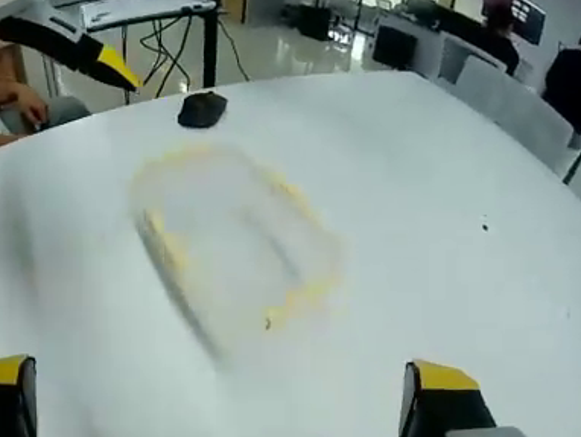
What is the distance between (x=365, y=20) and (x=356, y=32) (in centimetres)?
32.4

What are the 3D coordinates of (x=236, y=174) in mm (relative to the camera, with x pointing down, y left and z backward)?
(-54, 65, -384)

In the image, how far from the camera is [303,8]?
4.14 meters

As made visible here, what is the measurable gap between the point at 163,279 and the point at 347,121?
0.43 m

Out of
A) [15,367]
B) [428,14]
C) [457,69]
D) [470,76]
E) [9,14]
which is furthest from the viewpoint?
[428,14]

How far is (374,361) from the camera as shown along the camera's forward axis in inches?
9.81

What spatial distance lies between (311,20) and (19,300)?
503.9cm

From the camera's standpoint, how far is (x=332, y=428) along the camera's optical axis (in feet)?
0.67

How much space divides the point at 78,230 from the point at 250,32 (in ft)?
14.63

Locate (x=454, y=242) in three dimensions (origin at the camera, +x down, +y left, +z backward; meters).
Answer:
(0.032, -0.216, -0.380)

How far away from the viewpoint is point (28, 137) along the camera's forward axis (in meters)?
0.36

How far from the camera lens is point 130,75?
227mm

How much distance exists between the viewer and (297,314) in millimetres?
268

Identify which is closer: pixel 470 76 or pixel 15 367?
pixel 15 367

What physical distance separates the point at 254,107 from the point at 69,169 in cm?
32.2

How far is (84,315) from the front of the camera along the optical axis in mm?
215

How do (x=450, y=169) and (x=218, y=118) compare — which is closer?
(x=218, y=118)

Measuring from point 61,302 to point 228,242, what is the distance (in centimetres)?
16.7

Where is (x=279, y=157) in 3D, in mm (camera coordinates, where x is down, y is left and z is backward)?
(-82, 14, -428)

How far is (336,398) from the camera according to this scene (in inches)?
8.70

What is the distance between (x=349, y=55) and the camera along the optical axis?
150.10 inches

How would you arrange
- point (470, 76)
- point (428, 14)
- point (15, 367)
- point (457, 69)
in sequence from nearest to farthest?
point (15, 367) < point (470, 76) < point (457, 69) < point (428, 14)

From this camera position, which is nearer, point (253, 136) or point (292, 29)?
point (253, 136)
